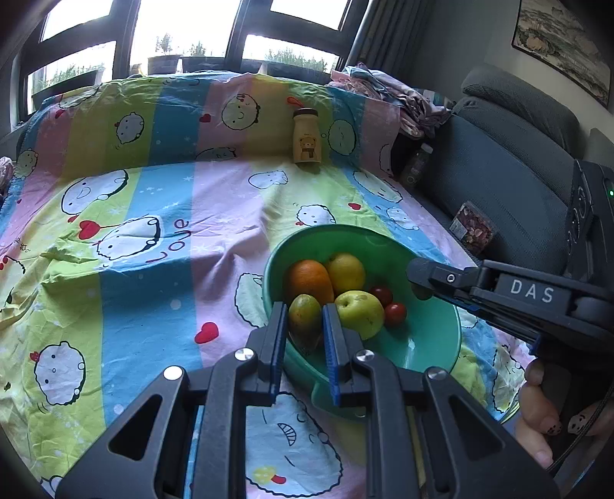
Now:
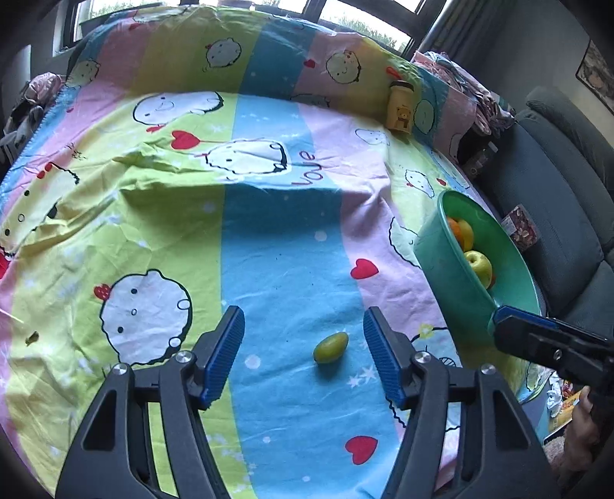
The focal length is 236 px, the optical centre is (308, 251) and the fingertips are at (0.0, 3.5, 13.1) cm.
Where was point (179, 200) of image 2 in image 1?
[74, 288]
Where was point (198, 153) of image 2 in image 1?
[95, 241]
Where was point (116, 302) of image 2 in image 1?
[43, 363]
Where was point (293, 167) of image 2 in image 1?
[163, 240]
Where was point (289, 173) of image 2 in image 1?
[155, 248]
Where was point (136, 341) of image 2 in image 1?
[57, 389]
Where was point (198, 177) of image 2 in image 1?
[87, 266]
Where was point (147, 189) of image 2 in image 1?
[55, 282]
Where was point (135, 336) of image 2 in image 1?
[55, 386]
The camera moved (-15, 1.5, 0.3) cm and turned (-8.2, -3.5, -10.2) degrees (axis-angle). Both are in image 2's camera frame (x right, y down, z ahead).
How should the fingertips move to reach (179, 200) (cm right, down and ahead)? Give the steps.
Match in image 1: (74, 288)
Lens distortion: too large to triangulate
Depth ≈ 18.1 cm
Right of the camera ≈ -11.3 cm
Down from the camera ≈ -4.5 cm
Offset = (right, down, depth) − fingertips = (-11.3, -4.5, 18.1) − (0.0, 3.5, 13.1) = (-11.3, -8.0, 5.0) cm
Between the fingers? no
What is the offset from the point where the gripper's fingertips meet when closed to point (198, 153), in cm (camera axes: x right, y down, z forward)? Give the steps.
Match in image 1: (95, 241)
Lens distortion: too large to triangulate
Depth ≈ 24.2 cm
Right of the camera ≈ -13.1 cm
Down from the camera ≈ -11.6 cm
Offset = (right, down, depth) − fingertips = (-13.1, -11.6, 24.2) − (0.0, 3.5, 13.1) = (-13.1, -15.1, 11.1) cm
Between the fingers? no
